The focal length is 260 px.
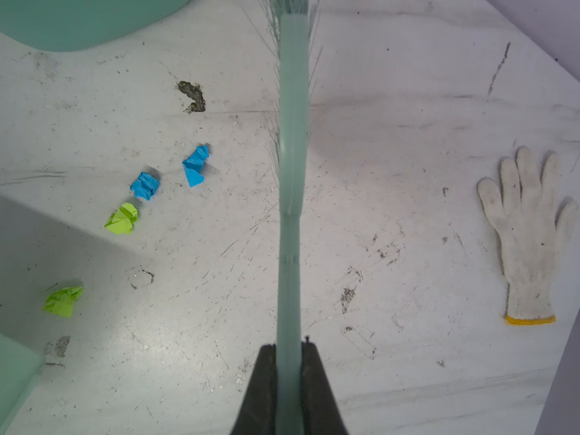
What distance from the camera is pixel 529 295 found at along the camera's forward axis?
0.348m

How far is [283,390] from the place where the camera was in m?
0.077

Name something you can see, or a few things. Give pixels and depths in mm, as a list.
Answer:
- brush (292, 147): 90 mm
- scraps (145, 184): 232 mm

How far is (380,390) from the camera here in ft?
1.022

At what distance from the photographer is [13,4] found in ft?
0.506

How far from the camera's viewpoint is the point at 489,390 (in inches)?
13.82

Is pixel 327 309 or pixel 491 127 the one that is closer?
pixel 327 309

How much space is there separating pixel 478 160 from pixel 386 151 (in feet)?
0.426

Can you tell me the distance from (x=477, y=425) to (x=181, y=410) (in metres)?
0.373

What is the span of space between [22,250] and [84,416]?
0.153 meters

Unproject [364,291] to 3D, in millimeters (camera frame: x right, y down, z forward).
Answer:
(84, 78, 299)

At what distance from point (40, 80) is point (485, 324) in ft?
1.779

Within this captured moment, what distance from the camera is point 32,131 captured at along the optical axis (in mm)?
216

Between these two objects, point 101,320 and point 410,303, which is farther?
point 410,303

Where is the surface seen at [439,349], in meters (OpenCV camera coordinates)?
(0.185, 0.154, 0.329)

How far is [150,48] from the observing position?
233 millimetres

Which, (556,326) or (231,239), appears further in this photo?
(556,326)

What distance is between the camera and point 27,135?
0.215 metres
